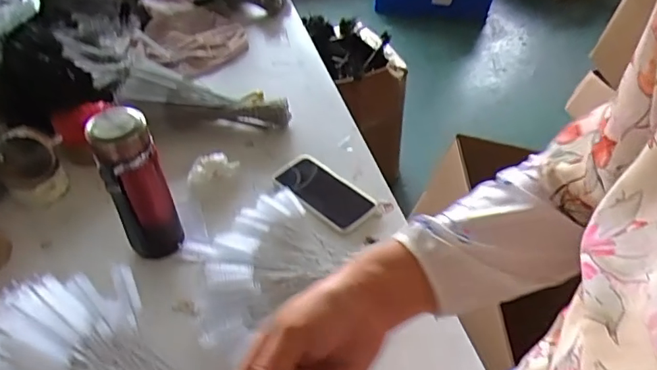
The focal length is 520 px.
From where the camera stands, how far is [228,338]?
576 mm

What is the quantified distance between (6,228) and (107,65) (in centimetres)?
36.6

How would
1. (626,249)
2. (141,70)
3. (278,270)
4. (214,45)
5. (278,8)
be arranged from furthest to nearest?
1. (278,8)
2. (214,45)
3. (141,70)
4. (278,270)
5. (626,249)

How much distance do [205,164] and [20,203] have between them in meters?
0.271

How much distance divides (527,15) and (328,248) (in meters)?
2.277

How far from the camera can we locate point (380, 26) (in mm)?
2463

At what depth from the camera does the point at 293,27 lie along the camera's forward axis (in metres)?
1.138

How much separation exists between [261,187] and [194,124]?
0.565ft

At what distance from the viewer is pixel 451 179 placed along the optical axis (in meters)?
1.102

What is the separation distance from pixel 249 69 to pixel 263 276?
1.797ft

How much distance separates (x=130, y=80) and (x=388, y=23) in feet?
5.866

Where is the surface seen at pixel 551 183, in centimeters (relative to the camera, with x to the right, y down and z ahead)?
(15.5, -0.1, 36.0)

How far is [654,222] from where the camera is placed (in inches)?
9.11

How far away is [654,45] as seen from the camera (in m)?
0.265

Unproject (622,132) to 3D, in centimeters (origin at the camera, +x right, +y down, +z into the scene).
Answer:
(16.7, -3.0, 29.5)

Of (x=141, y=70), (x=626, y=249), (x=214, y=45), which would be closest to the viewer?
(x=626, y=249)

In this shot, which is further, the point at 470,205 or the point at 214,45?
the point at 214,45

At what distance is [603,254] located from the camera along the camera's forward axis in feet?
0.798

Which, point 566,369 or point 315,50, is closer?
point 566,369

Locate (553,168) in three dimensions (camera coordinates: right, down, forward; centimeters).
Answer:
(15.7, -1.2, 36.3)

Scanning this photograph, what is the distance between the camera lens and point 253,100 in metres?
0.971

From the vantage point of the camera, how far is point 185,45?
1.050m

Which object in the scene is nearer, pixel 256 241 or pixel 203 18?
pixel 256 241
